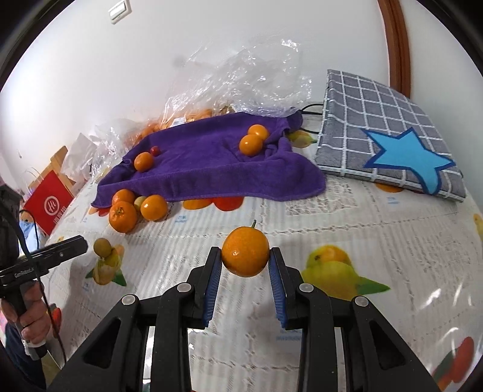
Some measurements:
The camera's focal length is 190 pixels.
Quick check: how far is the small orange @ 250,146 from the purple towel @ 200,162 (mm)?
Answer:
My estimate is 89 millimeters.
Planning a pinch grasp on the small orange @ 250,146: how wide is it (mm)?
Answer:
Best guess: 33 millimeters.
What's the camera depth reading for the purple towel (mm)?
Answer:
About 291 millimeters.
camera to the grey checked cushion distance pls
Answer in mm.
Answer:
Looks like 265 millimeters.
